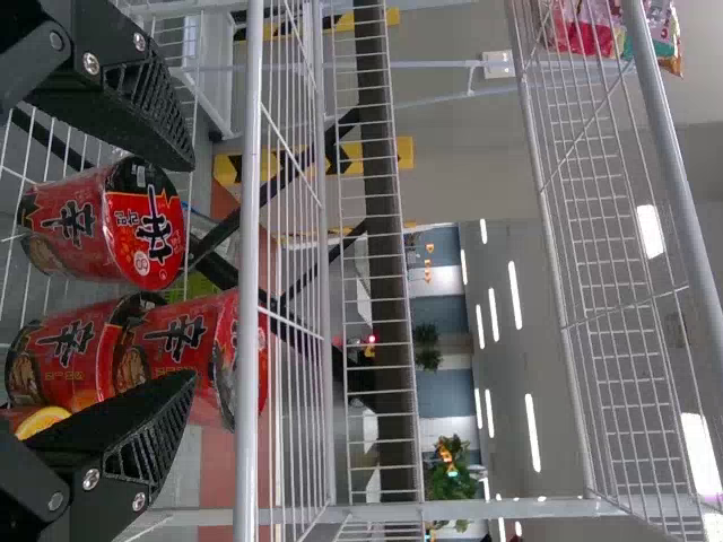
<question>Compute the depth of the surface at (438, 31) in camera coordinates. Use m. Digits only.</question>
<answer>1.813</answer>
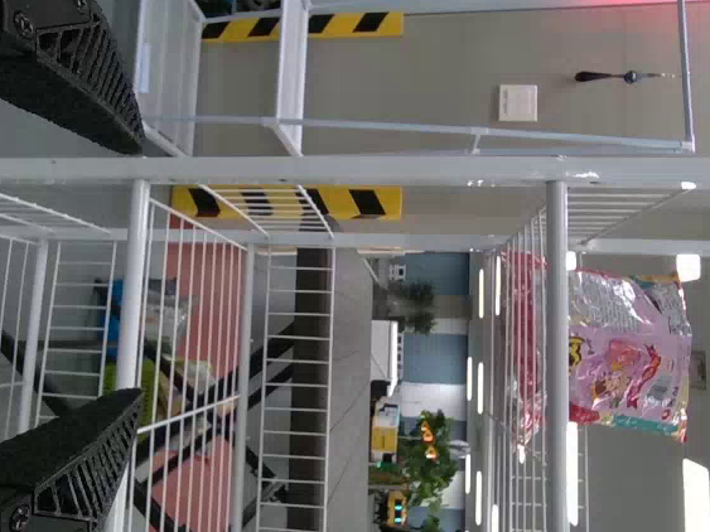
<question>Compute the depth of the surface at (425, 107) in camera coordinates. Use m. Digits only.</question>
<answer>1.641</answer>
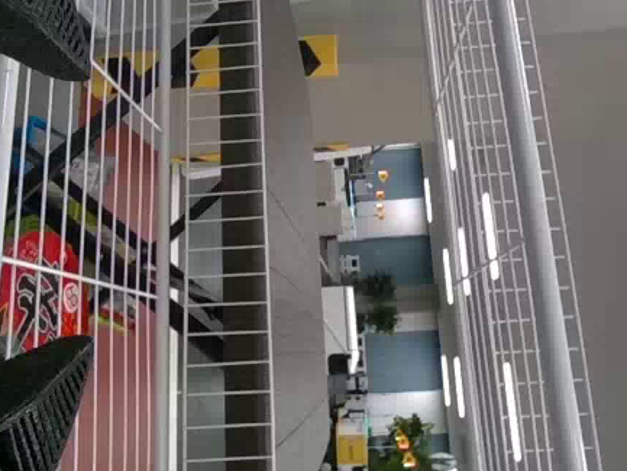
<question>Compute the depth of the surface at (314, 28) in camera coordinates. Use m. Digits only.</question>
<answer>1.696</answer>
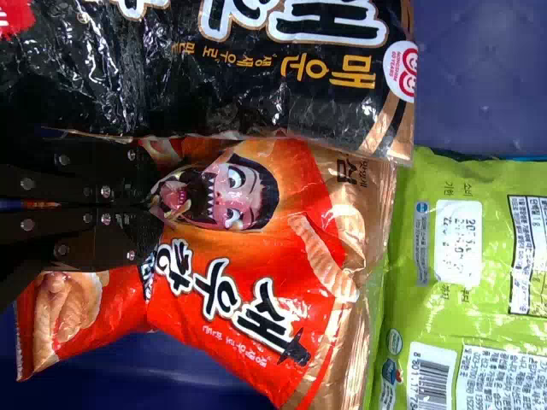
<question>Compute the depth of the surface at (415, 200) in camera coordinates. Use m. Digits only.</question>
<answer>0.176</answer>
